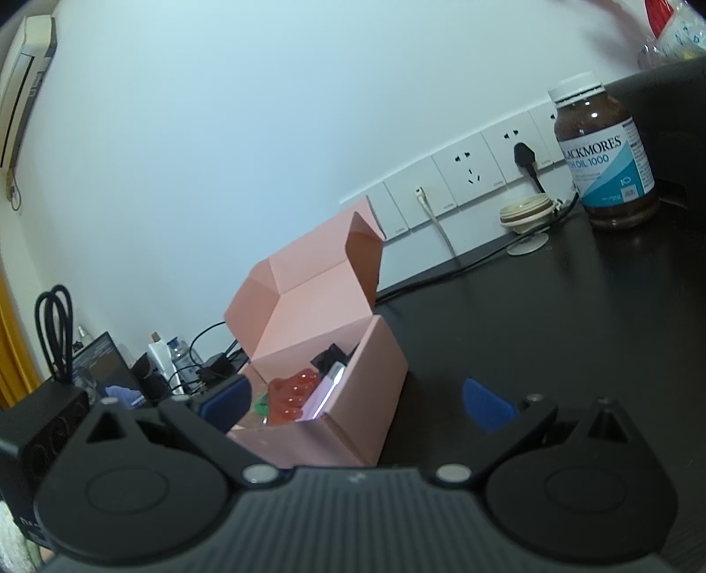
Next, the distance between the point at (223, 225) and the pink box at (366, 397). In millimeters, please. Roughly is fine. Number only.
532
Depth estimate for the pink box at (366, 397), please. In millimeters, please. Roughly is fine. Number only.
210
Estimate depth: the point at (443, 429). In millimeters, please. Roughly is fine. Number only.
192
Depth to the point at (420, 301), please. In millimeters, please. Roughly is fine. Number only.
411
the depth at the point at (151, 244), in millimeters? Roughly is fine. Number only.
698
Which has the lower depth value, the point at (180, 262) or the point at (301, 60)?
point at (301, 60)
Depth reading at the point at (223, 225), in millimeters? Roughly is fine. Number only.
612
